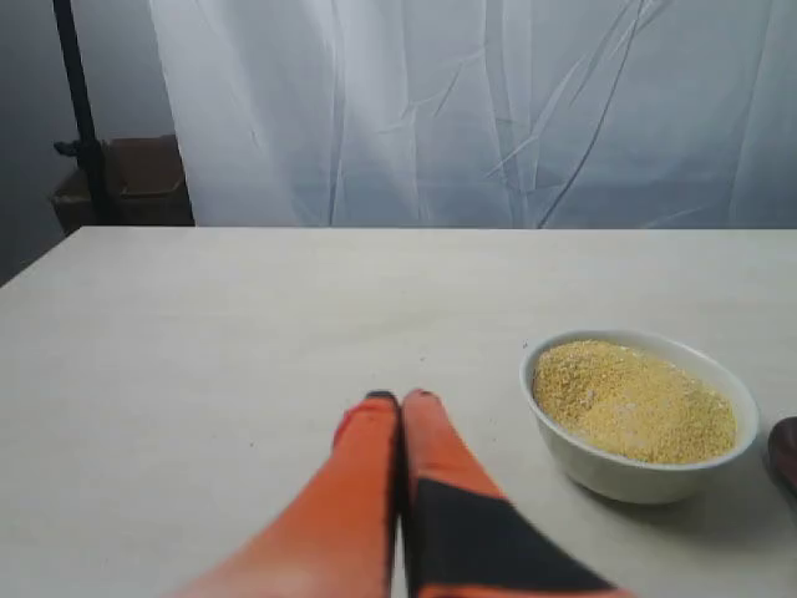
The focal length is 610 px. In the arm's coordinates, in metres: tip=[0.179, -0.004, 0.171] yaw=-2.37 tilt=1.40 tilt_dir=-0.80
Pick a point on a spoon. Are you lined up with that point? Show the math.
Spoon: at (785, 455)
Where the gripper would land if lowered straight down: below the image
Error right in the image ≈ 0.221 m
Error up in the image ≈ 0.169 m
Image right, in the arm's axes = (cos(yaw), sin(yaw)) = (cos(-2.37), sin(-2.37)) = (-0.717, -0.697)
Image up, in the arm's axes = (-sin(yaw), cos(yaw)) = (0.697, -0.717)
Move = error right · image right + error up · image up = 0.221 · (-0.717, -0.697) + 0.169 · (0.697, -0.717) = (-0.041, -0.275) m
Target = tip + move = (0.179, -0.004) + (-0.041, -0.275) = (0.138, -0.279) m
Distance to move = √((-0.041)² + (-0.275)²) = 0.278 m
Lined up (within 0.02 m)? 0.278 ≥ 0.02, so no
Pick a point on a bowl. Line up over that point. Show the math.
Bowl: at (638, 417)
Where the gripper would land if lowered straight down: below the image
Error right in the image ≈ 0.129 m
Error up in the image ≈ 0.166 m
Image right, in the arm's axes = (cos(yaw), sin(yaw)) = (cos(-2.37), sin(-2.37)) = (-0.717, -0.697)
Image up, in the arm's axes = (-sin(yaw), cos(yaw)) = (0.697, -0.717)
Move = error right · image right + error up · image up = 0.129 · (-0.717, -0.697) + 0.166 · (0.697, -0.717) = (0.023, -0.209) m
Target = tip + move = (0.179, -0.004) + (0.023, -0.209) = (0.202, -0.213) m
Distance to move = √(0.023² + (-0.209)²) = 0.210 m
Lined up before moving (within 0.02 m)? 0.210 ≥ 0.02, so no
